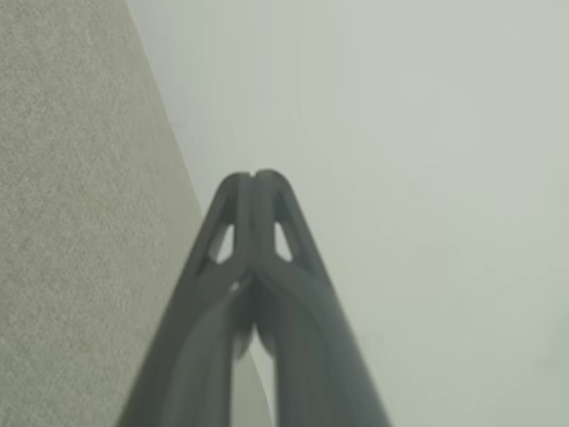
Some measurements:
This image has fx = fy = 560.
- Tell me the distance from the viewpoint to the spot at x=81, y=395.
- 276 mm
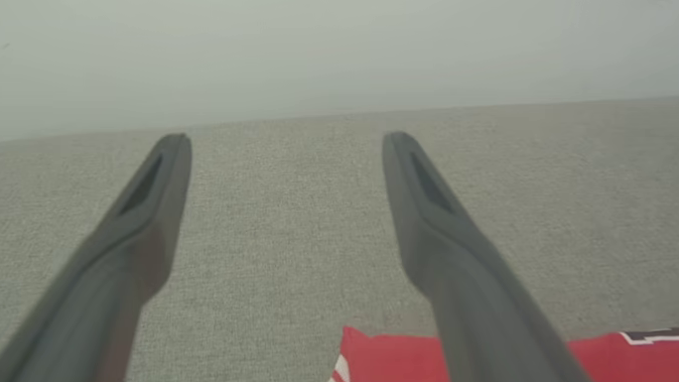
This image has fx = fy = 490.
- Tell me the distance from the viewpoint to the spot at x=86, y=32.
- 567 mm
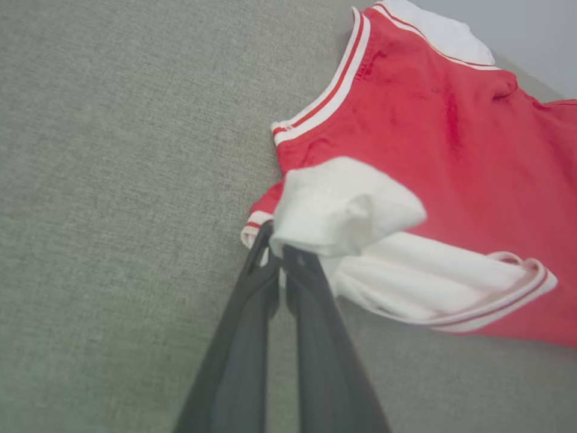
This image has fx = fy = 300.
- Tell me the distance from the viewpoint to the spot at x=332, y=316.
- 69 mm
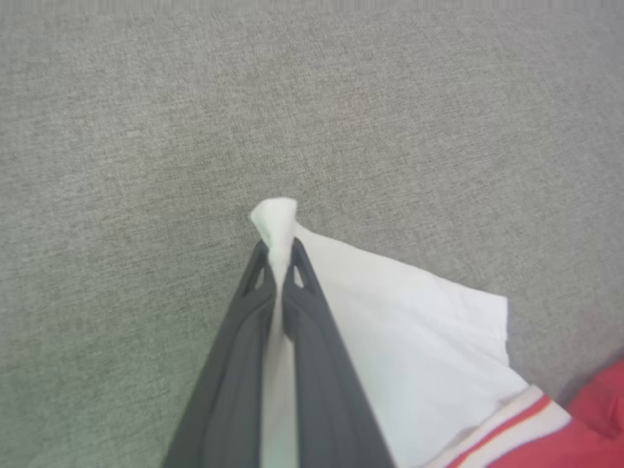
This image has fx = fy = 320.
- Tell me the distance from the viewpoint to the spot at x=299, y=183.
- 147 mm
